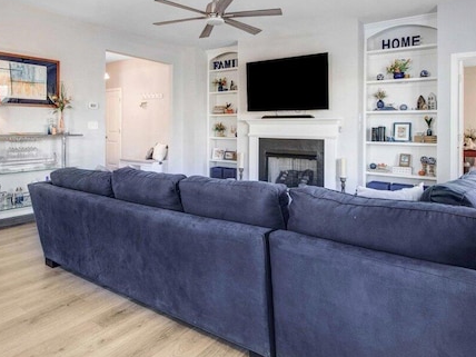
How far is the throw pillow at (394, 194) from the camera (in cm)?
182.8
